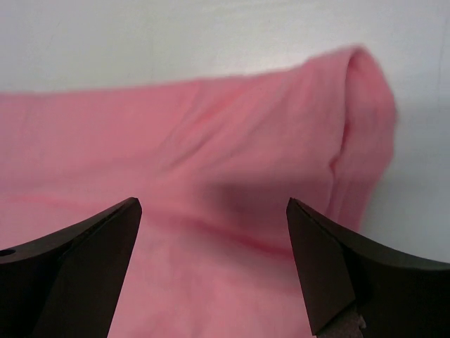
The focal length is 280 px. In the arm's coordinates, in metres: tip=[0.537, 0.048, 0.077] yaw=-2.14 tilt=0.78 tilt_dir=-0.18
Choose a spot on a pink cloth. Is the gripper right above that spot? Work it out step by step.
Pink cloth: at (213, 154)
Where the gripper would land: (244, 182)
Gap right in the picture ≈ -0.025 m
Gap up in the picture ≈ 0.020 m
Picture right, in the arm's axes = (cos(yaw), sin(yaw)) = (cos(-2.14), sin(-2.14)) = (-0.539, -0.842)
Picture up, in the arm's axes = (-sin(yaw), cos(yaw)) = (0.842, -0.539)
Move = gap right × picture right + gap up × picture up = -0.025 × (-0.539, -0.842) + 0.020 × (0.842, -0.539) = (0.030, 0.010) m
Goal = tip + move = (0.537, 0.048) + (0.030, 0.010) = (0.567, 0.058) m
Length of the move = √(0.030² + 0.010²) = 0.032 m
Lined up (within 0.02 m)? 0.032 ≥ 0.02, so no
